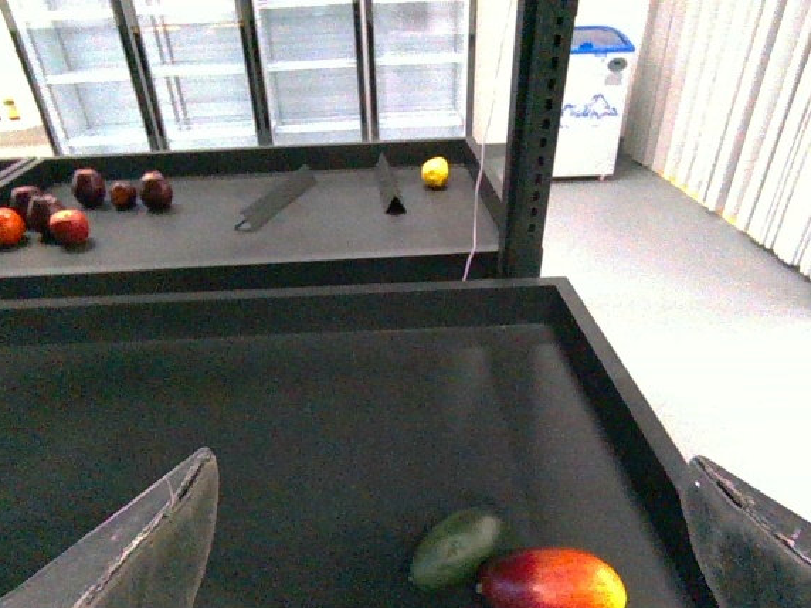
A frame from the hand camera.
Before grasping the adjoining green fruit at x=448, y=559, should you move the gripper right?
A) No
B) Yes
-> B)
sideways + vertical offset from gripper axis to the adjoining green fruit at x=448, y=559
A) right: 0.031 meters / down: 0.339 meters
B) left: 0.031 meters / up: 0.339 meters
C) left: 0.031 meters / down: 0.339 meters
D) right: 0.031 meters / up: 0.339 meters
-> A)
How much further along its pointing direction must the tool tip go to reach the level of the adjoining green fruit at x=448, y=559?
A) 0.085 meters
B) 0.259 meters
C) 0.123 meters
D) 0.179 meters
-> B)
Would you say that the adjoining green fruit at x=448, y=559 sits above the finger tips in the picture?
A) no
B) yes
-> A)
